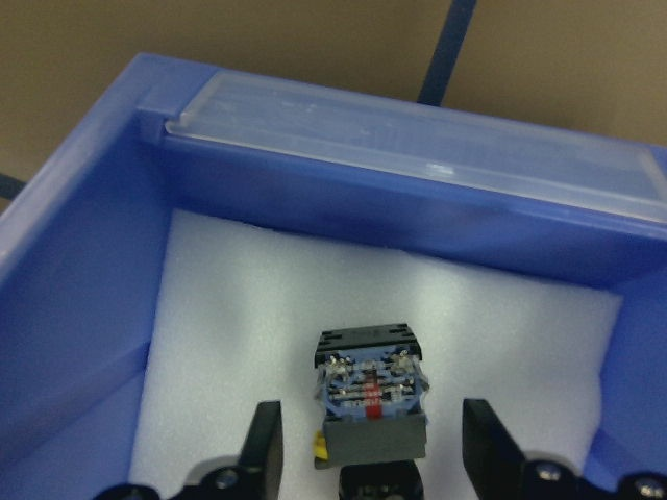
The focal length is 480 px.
- Is the bin near (534, 200) on the left or right of the gripper as seen in the photo? Tell me briefly.
- Should be right.
- Is the white foam near (251, 294) on the left or right of the gripper as seen in the photo? Tell me briefly.
- Should be left.
- vertical offset of the bin near (534, 200) from the tool axis in the end effector's frame? Round it. Tell me briefly.
- Moving 3 in up aligns it.
